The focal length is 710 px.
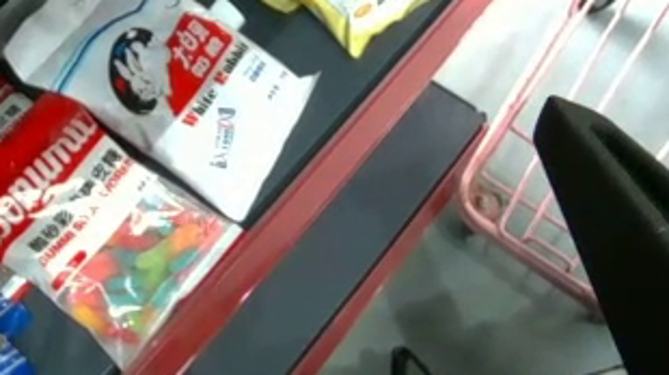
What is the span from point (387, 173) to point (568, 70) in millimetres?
416

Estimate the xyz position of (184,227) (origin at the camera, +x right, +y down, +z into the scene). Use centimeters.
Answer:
(-10.5, 2.8, 48.4)

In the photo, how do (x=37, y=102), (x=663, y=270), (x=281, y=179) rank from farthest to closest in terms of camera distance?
(x=281, y=179) > (x=37, y=102) > (x=663, y=270)

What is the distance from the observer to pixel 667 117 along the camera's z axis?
47.77 inches

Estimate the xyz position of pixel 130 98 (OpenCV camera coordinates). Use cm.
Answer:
(-14.7, -6.4, 49.1)

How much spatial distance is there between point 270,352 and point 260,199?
0.396 meters

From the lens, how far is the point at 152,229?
0.473 m

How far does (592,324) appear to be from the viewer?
1.050m

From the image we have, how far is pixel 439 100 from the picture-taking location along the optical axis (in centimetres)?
105.8

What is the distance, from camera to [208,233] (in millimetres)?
492

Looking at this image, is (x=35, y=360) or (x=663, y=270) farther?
(x=35, y=360)

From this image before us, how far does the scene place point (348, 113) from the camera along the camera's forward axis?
0.569 meters

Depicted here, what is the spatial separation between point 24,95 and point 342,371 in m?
0.611

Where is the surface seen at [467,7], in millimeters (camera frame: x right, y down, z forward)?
(118, -164, 660)

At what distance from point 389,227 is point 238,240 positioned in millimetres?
479

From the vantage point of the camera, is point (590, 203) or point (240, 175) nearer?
point (590, 203)

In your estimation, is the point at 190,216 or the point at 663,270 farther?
the point at 190,216

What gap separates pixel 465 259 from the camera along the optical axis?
1051mm

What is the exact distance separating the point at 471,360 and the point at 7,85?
2.386 ft

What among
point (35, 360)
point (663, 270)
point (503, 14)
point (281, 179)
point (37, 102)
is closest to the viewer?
point (663, 270)

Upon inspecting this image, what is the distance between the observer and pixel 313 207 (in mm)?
564

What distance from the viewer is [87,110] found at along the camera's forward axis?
0.485 meters

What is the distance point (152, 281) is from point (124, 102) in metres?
0.130
